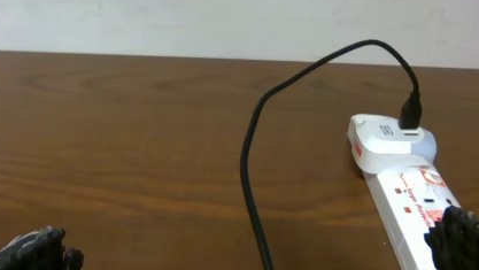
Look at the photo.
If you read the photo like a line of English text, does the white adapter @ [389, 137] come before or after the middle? After
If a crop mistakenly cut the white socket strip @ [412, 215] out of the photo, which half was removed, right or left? Right
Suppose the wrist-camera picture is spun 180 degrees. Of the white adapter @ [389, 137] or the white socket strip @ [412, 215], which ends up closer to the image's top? The white socket strip
